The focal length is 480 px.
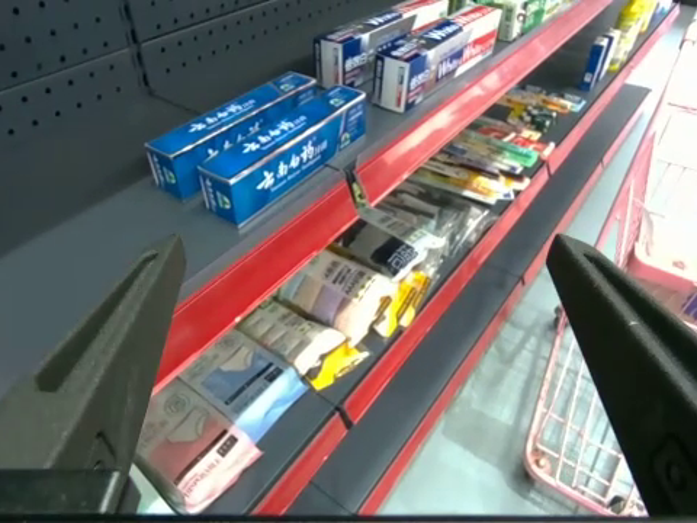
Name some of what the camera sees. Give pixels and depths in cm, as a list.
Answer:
- blue toothpaste boxes [254,140]: 39.8 cm
- shelf [304,240]: 41.2 cm

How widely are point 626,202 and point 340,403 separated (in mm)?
679

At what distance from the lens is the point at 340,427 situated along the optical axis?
74.8cm

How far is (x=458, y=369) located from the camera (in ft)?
4.052

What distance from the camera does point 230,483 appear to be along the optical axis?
2.117ft

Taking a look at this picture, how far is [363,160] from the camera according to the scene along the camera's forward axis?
46.3 centimetres

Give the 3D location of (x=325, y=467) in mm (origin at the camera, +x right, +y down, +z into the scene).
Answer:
(-52, 455, 1050)

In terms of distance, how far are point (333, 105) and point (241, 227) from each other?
15.2cm

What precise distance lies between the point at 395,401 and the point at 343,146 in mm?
835

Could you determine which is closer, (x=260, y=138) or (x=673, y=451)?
(x=673, y=451)

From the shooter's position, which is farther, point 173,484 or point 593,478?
point 593,478

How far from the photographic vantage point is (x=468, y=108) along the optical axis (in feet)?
1.960

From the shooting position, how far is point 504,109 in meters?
1.399

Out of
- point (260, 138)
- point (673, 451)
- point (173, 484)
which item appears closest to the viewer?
point (673, 451)

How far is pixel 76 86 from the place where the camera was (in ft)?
1.715

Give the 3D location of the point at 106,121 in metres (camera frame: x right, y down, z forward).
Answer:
(-0.273, -0.157, 0.530)

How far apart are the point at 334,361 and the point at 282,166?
461mm

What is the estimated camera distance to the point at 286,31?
76.7 centimetres
